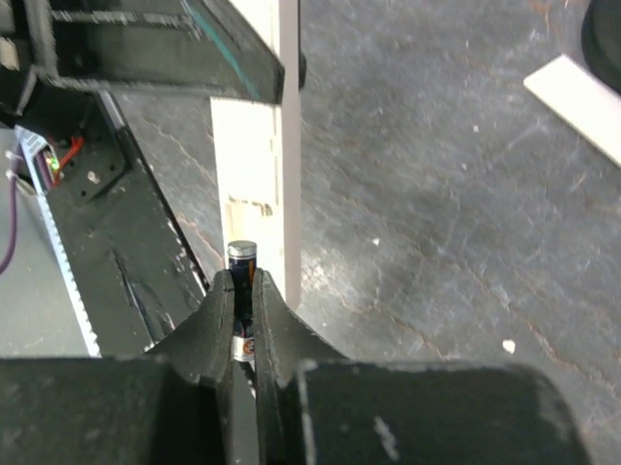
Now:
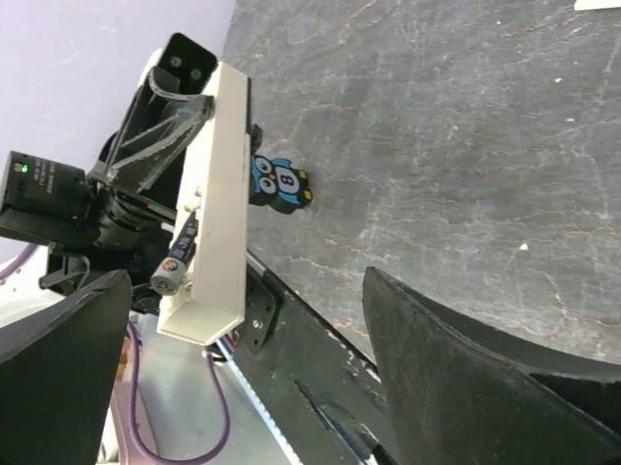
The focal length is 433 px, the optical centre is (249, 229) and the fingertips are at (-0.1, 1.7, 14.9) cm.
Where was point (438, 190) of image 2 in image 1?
[337, 155]
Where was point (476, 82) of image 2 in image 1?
[420, 83]
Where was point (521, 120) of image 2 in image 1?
[432, 141]
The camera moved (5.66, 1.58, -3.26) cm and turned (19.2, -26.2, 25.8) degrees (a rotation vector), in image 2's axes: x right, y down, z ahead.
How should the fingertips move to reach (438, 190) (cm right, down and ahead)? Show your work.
Match in image 1: (337, 155)
Lens distortion: small
Without the rotation = (337, 155) rotated by (-19.2, 26.2, -25.8) degrees = (554, 211)
Disparity in x = 554 - 438 = 116 px
Pixels from centre = 554 - 249 = 305 px
Depth = (focal length * move right - pixels from centre * move ahead) / disparity = (433 * 5.66 - 305 * (-3.26)) / 116 = (2450.78 - (-994.3)) / 116 = 3445.08 / 116 = 29.7 cm
Right of the camera = (x - centre x) * depth / focal length = (438 - 249) * 29.7 / 433 = 13.0 cm
Down from the camera = (y - centre y) * depth / focal length = (190 - 229) * 29.7 / 433 = -2.7 cm
Offset = (right, down, depth) - fingertips = (13.0, -2.7, 29.7) - (-0.1, 1.7, 14.9) = (13.1, -4.4, 14.8) cm
Would closing now pinch that exact spot? no
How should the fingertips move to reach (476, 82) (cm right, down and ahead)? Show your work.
Match in image 1: (420, 83)
Lens distortion: small
Without the rotation = (420, 83) rotated by (-19.2, 26.2, -25.8) degrees = (604, 91)
Disparity in x = 604 - 476 = 128 px
Pixels from centre = 604 - 249 = 355 px
Depth = (focal length * move right - pixels from centre * move ahead) / disparity = (433 * 5.66 - 355 * (-3.26)) / 128 = (2450.78 - (-1157.3)) / 128 = 3608.08 / 128 = 28.2 cm
Right of the camera ≈ 15.0 cm
Down from the camera ≈ -9.7 cm
Offset = (right, down, depth) - fingertips = (15.0, -9.7, 28.2) - (-0.1, 1.7, 14.9) = (15.1, -11.4, 13.3) cm
Would closing now pinch that exact spot? no
